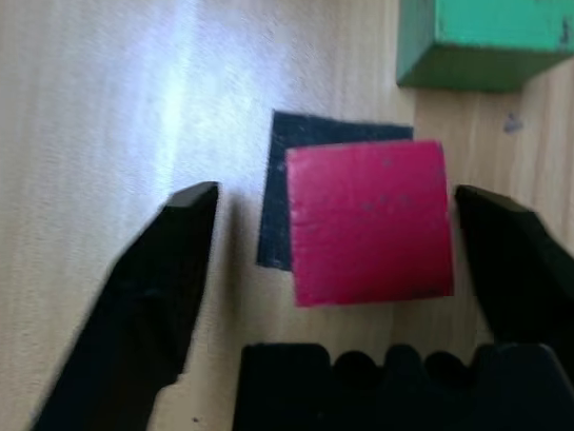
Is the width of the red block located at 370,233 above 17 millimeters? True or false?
true

